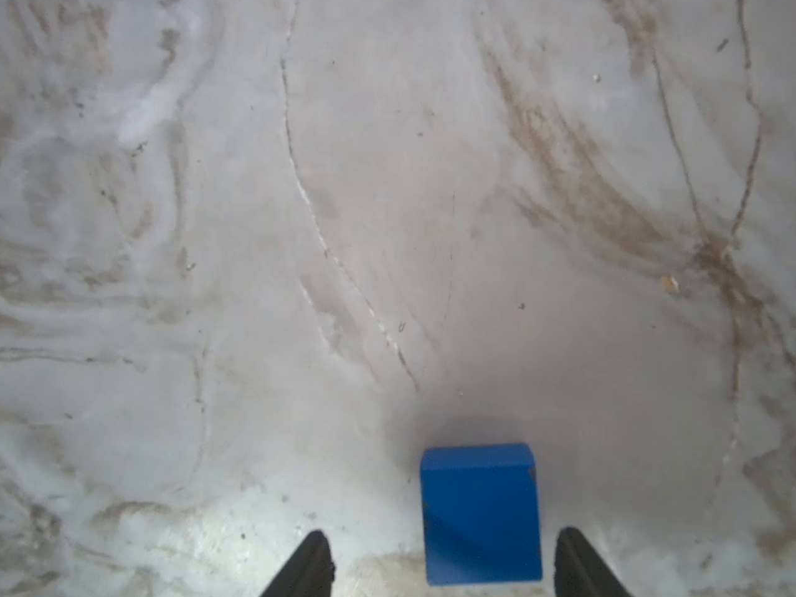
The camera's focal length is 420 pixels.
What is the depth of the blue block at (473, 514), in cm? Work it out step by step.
Actual span ≈ 3.0 cm
Edges: (422, 518), (538, 511)
Apparent span = √((538 - 422)² + (518 - 511)²) = 116 px
Depth = focal length · actual span / apparent span = 420 · 3.0 / 116 = 10.9 cm
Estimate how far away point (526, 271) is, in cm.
12.1
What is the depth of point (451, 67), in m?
0.123
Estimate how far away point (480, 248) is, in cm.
12.2
